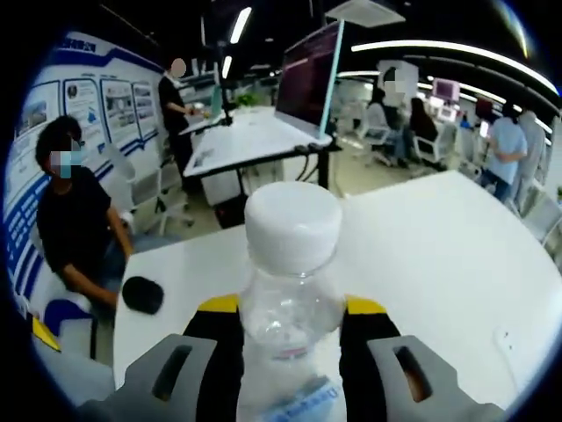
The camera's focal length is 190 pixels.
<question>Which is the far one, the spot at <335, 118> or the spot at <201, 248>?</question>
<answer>the spot at <335, 118></answer>
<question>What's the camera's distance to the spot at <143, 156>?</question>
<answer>~218.8 centimeters</answer>
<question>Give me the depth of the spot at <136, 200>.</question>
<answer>~109.0 centimeters</answer>
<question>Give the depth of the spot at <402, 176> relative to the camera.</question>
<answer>~216.4 centimeters</answer>
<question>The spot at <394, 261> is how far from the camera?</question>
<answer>~27.1 centimeters</answer>
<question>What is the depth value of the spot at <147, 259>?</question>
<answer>~29.1 centimeters</answer>
